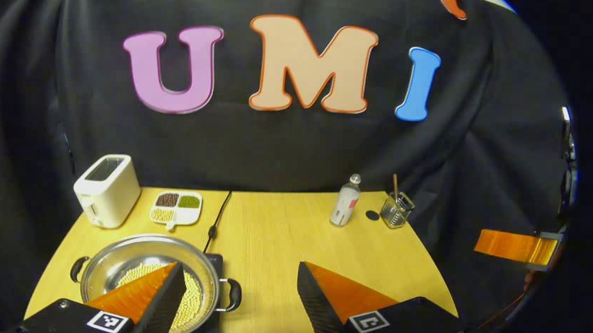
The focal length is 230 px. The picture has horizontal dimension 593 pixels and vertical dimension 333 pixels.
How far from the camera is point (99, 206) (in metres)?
0.414

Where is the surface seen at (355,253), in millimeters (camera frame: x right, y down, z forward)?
(173, 262, 564)

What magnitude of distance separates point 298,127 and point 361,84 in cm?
23.7

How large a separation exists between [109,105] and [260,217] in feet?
2.010

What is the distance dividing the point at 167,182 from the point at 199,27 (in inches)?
22.31

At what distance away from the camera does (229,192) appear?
701mm

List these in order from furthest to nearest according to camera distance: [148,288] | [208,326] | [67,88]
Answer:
[67,88] → [208,326] → [148,288]

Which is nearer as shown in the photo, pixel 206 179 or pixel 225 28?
pixel 225 28

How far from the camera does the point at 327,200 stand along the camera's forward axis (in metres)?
0.768

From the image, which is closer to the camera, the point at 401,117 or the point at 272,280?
the point at 272,280

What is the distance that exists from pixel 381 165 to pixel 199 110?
2.088 ft

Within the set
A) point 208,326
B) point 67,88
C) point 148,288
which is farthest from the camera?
point 67,88

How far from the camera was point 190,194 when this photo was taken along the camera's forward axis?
65.5 cm

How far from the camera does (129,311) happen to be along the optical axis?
0.188ft

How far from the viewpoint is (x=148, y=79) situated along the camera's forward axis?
48.2 centimetres

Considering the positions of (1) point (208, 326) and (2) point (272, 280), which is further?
(2) point (272, 280)

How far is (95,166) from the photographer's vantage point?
47.2 centimetres

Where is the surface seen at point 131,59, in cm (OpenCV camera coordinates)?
(-43.2, -35.2, 43.7)

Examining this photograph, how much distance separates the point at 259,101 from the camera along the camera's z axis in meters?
0.575

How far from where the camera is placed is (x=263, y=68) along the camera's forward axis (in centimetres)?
52.9

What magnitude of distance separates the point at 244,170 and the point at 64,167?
0.753m

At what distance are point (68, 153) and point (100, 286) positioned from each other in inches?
25.66

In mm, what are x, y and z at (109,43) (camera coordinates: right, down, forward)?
(-500, -422, 387)
